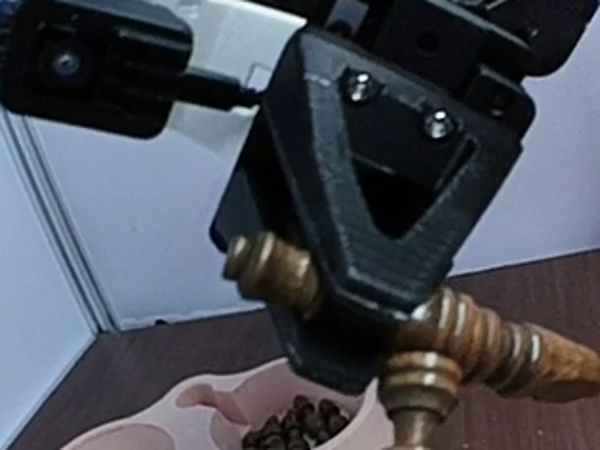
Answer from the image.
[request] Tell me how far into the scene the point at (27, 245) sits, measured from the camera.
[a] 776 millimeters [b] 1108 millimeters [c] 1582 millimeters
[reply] [a] 776 millimeters
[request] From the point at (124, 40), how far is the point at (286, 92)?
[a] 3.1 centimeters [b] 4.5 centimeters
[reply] [b] 4.5 centimeters
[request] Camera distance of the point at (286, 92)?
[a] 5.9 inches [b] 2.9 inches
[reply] [a] 5.9 inches
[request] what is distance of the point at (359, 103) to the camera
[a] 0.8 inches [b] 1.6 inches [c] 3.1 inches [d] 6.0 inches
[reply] [d] 6.0 inches
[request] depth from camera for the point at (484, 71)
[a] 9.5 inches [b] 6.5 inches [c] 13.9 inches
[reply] [b] 6.5 inches
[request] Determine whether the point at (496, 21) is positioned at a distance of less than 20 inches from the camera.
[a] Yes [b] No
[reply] [a] Yes
